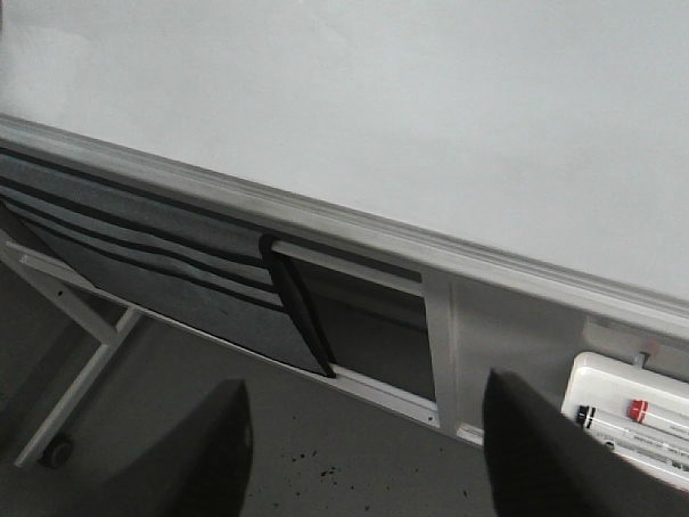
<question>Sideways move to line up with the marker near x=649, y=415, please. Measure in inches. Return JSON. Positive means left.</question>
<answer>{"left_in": -7.3}</answer>
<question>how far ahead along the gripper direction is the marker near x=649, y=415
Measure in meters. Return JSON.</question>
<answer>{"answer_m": 0.208}</answer>
